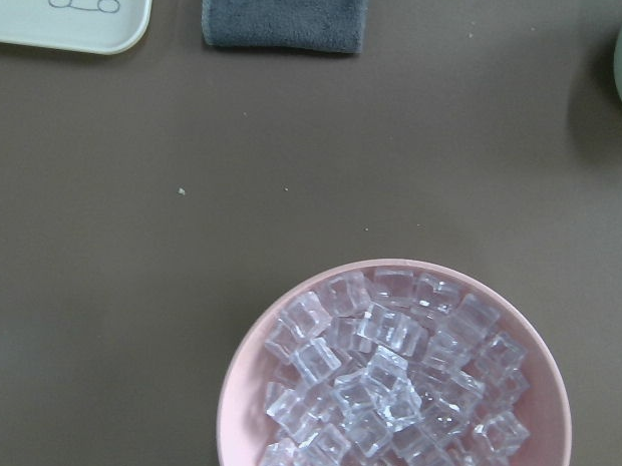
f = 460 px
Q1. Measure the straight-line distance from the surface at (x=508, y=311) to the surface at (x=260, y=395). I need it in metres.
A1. 0.173m.

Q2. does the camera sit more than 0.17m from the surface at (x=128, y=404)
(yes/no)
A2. Yes.

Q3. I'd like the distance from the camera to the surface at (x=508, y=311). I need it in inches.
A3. 10.1in.

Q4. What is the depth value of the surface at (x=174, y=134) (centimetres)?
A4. 37.1cm.

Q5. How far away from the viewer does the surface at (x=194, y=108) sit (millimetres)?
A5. 369mm.

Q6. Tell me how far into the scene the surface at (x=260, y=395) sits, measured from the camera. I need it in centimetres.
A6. 32.3cm.

